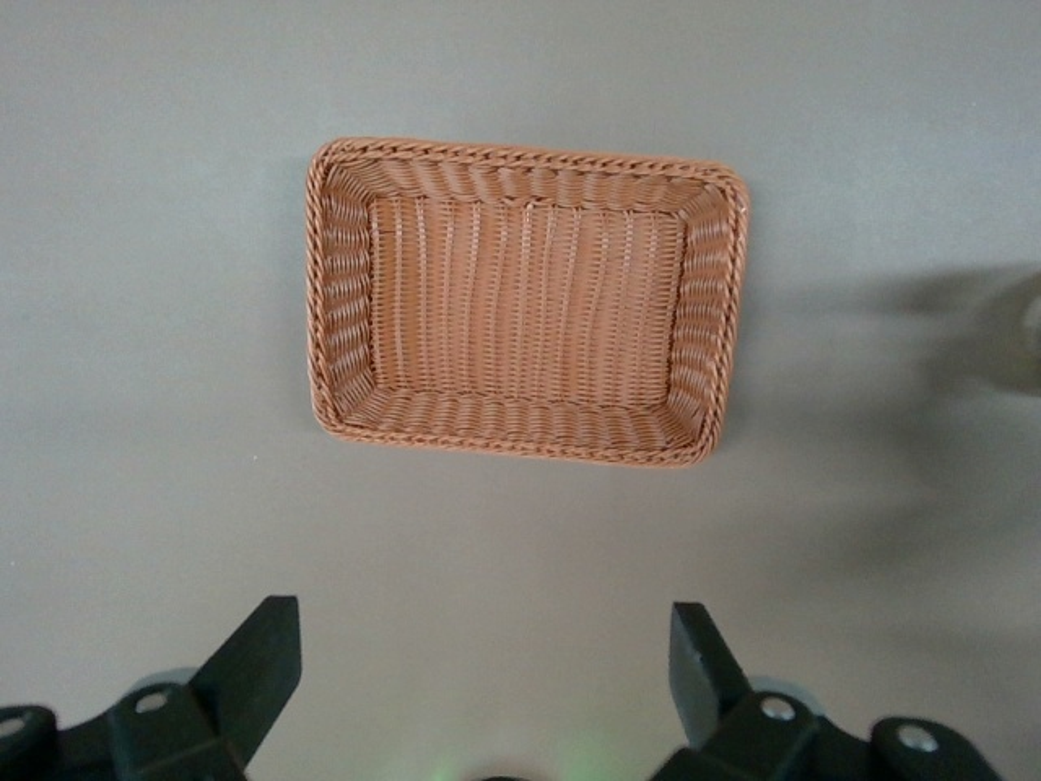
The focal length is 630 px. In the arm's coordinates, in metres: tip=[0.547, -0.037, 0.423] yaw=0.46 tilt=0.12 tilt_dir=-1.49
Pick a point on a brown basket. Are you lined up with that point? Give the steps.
Brown basket: at (342, 293)
Going straight down, the gripper lands at: (535, 373)
Error right in the picture ≈ -0.162 m
Error up in the picture ≈ 0.076 m
Picture right, in the arm's axes = (cos(yaw), sin(yaw)) = (cos(0.46), sin(0.46)) = (0.896, 0.444)
Picture up, in the arm's axes = (-sin(yaw), cos(yaw)) = (-0.444, 0.896)
Move = error right × picture right + error up × picture up = -0.162 × (0.896, 0.444) + 0.076 × (-0.444, 0.896) = (-0.179, -0.004) m
Goal = tip + move = (0.547, -0.037) + (-0.179, -0.004) = (0.368, -0.041) m
Length of the move = √((-0.179)² + (-0.004)²) = 0.179 m
Lined up (within 0.02 m)? 0.179 ≥ 0.02, so no
